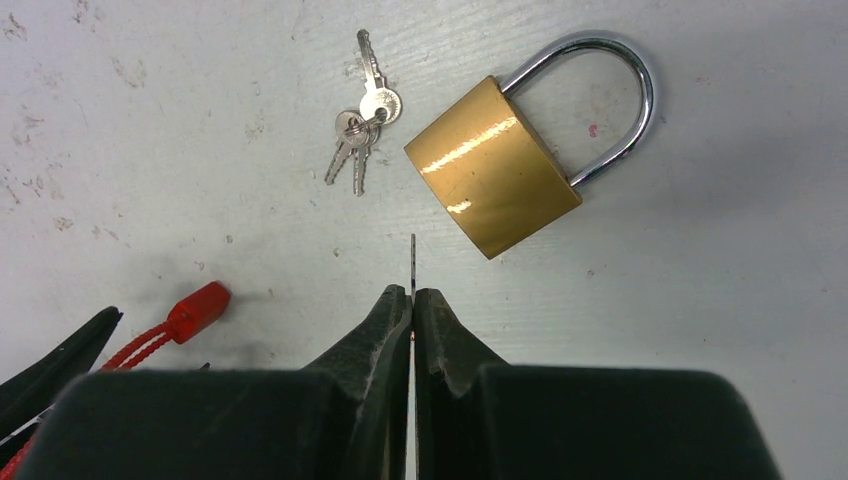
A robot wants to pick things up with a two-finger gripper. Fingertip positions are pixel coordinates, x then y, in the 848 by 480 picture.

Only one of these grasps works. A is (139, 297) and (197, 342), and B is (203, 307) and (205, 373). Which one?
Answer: A

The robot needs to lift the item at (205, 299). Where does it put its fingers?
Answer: [[167, 293], [176, 360]]

